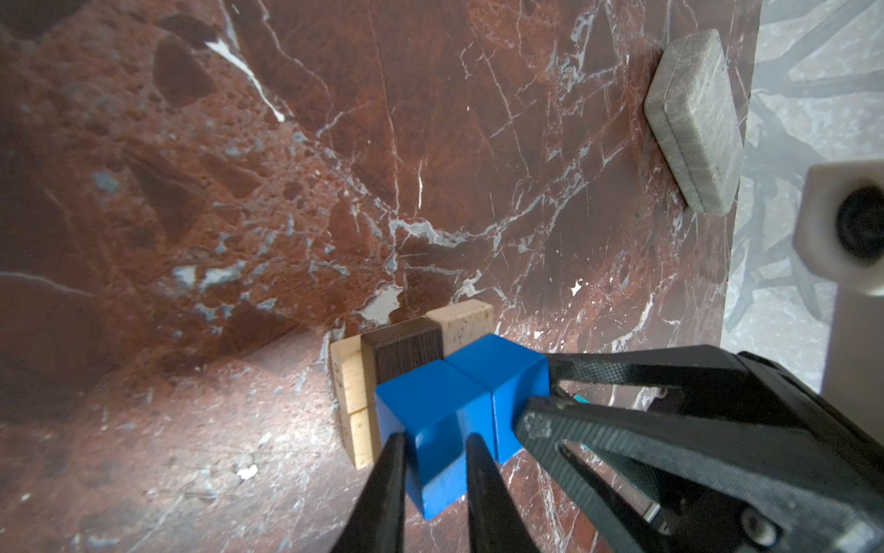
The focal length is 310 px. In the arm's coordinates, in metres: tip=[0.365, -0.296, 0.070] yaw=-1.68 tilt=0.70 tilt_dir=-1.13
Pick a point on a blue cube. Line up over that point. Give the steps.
Blue cube: pixel (434, 406)
Where the gripper would land: (437, 455)
Offset right in the picture ≈ 0.003 m
Offset up in the picture ≈ 0.012 m
Picture right, in the arm's axes = (cos(yaw), sin(yaw)) = (cos(-1.68), sin(-1.68)) = (-0.109, -0.994)
Picture up, in the arm's axes = (-sin(yaw), cos(yaw)) = (0.994, -0.109)
Move = offset right × picture right + offset up × picture up = 0.003 × (-0.109, -0.994) + 0.012 × (0.994, -0.109) = (0.012, -0.004) m
Goal = tip + move = (0.365, -0.296) + (0.012, -0.004) = (0.377, -0.300) m
Distance to move = √(0.012² + (-0.004)²) = 0.013 m
Lined up before the move (within 0.02 m)? 0.013 < 0.02, so yes
